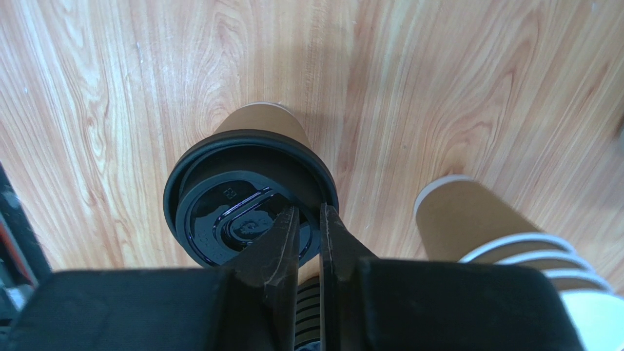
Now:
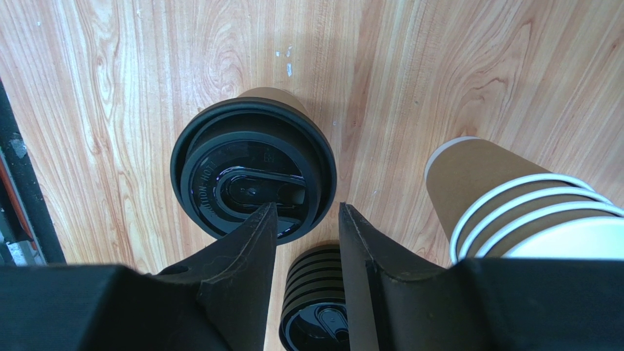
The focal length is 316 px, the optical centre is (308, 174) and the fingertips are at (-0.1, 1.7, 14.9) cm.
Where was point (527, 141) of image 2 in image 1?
[510, 177]
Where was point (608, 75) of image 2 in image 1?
[586, 115]
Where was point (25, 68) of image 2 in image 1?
[14, 131]
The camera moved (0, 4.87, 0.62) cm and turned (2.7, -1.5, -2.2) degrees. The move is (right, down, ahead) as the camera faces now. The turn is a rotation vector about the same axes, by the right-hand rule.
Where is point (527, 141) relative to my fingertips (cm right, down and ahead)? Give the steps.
Same point in image 1: (510, 177)
Lens distortion: small
With the camera's turn undone = (510, 177) rotated by (-2.7, 1.5, 2.2) degrees = (522, 200)
Parallax in y = 200 - 141 = 59 px
Pixels from centre = 200 - 174 = 26 px
Depth = (focal length * move down - pixels from centre * move ahead) / parallax = (316 * 4.87 - 26 * 0.62) / 59 = (1538.92 - 16.12) / 59 = 1522.8 / 59 = 25.8 cm
Right of the camera ~ 18.2 cm
Down from the camera ~ -2.8 cm
Offset = (right, down, depth) - fingertips = (18.2, -2.8, 25.8) - (-0.1, 1.7, 14.9) = (18.3, -4.5, 10.9) cm
Would the fingertips close on that exact spot? no
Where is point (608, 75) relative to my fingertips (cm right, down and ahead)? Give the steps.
Same point in image 1: (586, 115)
Lens distortion: small
With the camera's turn undone = (586, 115) rotated by (-2.7, 1.5, 2.2) degrees = (601, 140)
Parallax in y = 140 - 75 = 65 px
Pixels from centre = 140 - 174 = -34 px
Depth = (focal length * move down - pixels from centre * move ahead) / parallax = (316 * 4.87 - (-34) * 0.62) / 65 = (1538.92 - (-21.08)) / 65 = 1560 / 65 = 24.0 cm
Right of the camera ~ 23.1 cm
Down from the camera ~ -7.6 cm
Offset = (right, down, depth) - fingertips = (23.1, -7.6, 24.0) - (-0.1, 1.7, 14.9) = (23.2, -9.3, 9.1) cm
Would the fingertips close on that exact spot? no
